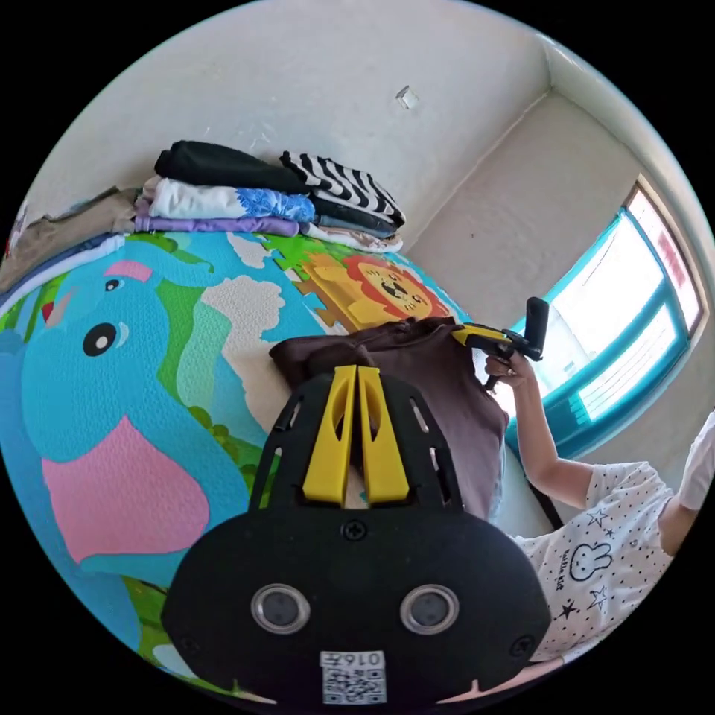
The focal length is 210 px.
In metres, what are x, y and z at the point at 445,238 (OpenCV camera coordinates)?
(0.773, -1.112, 1.581)

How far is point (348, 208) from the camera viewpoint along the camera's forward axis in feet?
1.750

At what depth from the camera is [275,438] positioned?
0.252ft

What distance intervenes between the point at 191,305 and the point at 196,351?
0.265 ft

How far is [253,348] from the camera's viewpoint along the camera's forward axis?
23.8cm

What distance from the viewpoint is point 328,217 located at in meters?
0.540

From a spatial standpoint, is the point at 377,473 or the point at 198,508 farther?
the point at 198,508

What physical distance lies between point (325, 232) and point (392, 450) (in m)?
0.671

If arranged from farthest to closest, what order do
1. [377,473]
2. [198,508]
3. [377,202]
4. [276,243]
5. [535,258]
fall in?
[535,258] > [377,202] > [276,243] > [198,508] > [377,473]

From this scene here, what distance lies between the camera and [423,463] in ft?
0.225

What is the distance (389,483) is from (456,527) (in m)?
0.026

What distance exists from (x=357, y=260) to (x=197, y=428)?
0.610 metres

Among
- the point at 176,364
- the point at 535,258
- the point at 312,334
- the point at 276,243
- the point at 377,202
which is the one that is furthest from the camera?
the point at 535,258

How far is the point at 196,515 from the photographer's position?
0.359 feet

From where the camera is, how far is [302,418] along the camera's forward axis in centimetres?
8.6

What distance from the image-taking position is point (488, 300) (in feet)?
5.089

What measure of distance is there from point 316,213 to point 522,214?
1.746 metres

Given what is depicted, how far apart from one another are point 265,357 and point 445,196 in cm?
201.3

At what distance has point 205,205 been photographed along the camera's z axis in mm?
271

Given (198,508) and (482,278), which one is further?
(482,278)

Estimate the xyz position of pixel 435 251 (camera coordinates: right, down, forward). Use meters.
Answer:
(0.694, -1.020, 1.673)

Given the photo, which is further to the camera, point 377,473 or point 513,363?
point 513,363

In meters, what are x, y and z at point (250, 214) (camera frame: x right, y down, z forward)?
(-0.235, -0.327, 0.354)
